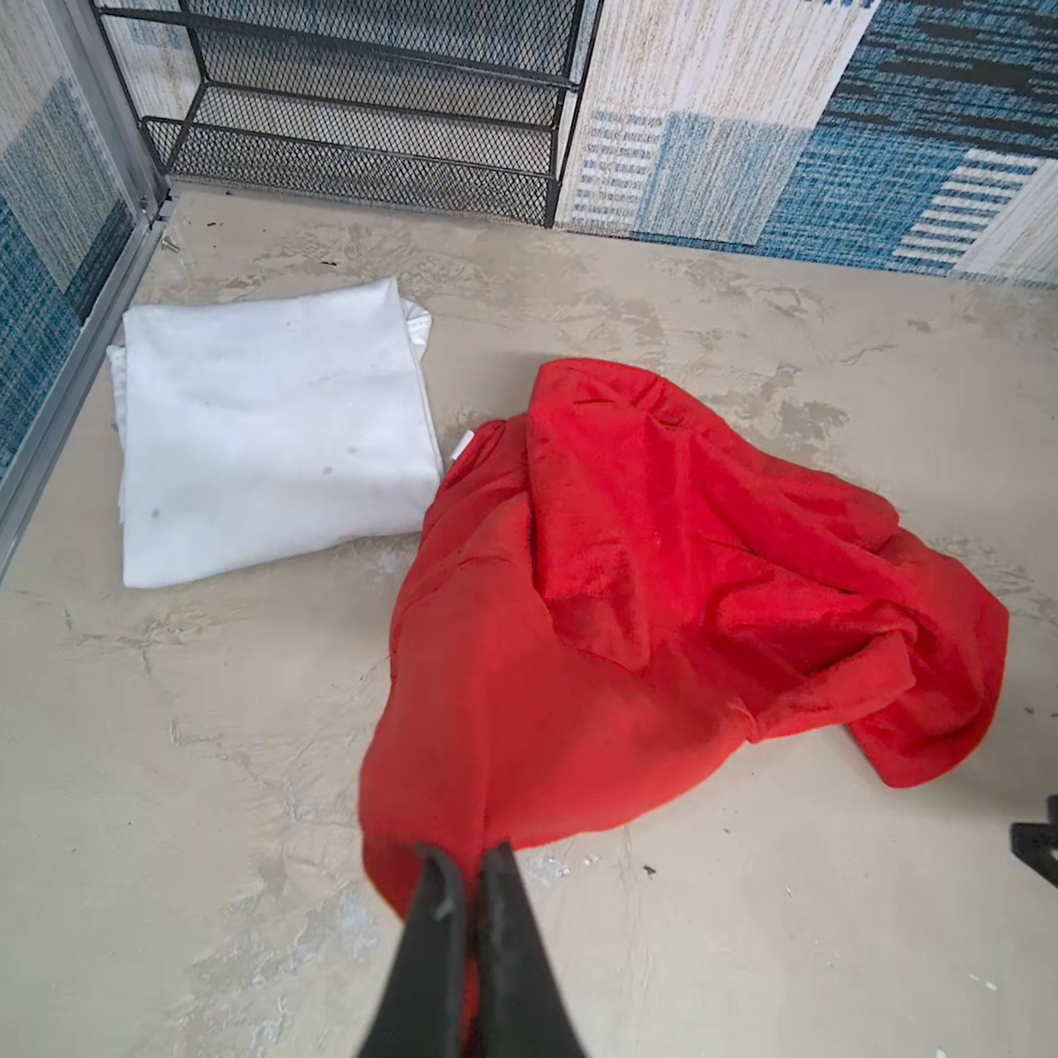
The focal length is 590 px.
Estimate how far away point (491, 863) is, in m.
0.082
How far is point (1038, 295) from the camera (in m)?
0.599
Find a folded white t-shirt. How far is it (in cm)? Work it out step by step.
Pixel: (276, 439)
Edges: (122, 449), (431, 415)
Span in pixels = √((431 − 122)² + (449 − 415)²) = 311 px
True span ≈ 22.2 cm
Depth = focal length × true span / span in pixels = 590 × 22.2 / 311 = 42.1 cm
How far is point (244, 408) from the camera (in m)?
0.442
